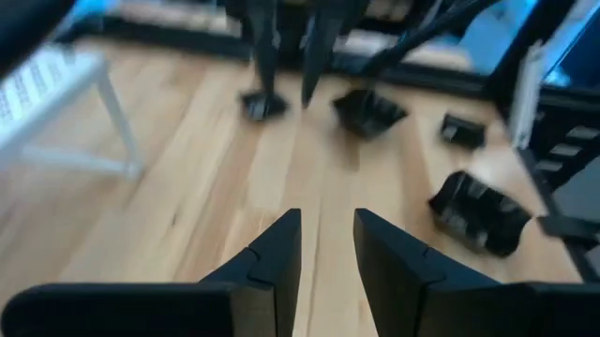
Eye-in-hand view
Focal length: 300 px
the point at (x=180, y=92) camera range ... 453 millimeters
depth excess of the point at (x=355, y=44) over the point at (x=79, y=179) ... 282 millimeters
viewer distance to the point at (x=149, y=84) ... 458 millimeters
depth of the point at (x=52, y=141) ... 360 millimeters
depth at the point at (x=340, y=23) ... 197 millimeters
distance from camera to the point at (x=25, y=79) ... 217 millimeters
